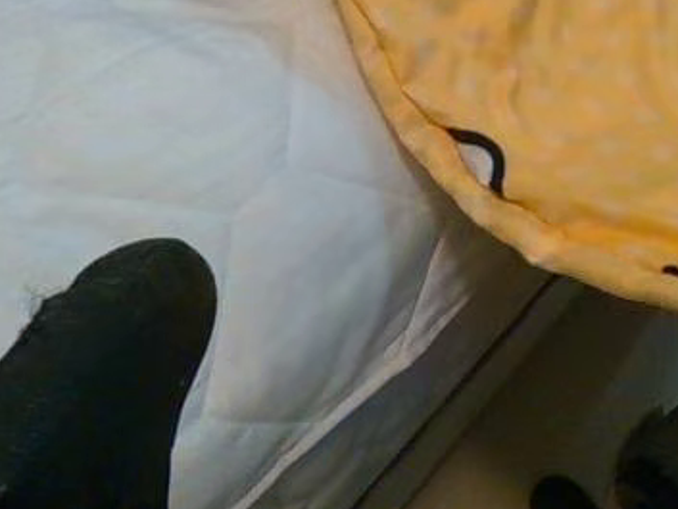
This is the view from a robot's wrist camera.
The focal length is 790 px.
Operator: The spot at pixel <373, 300> vs the spot at pixel <156, 467>: is the first one farther from the camera?
A. Yes
B. No
Robot: A. Yes
Operator: Between the spot at pixel <373, 300> and the spot at pixel <254, 363>, what's the distance?
A. 1 inch
B. 3 inches
C. 2 inches
Robot: B. 3 inches
Operator: Let me know the depth of the spot at pixel <398, 198>.
A. 9 inches
B. 26 inches
C. 15 inches
Robot: C. 15 inches
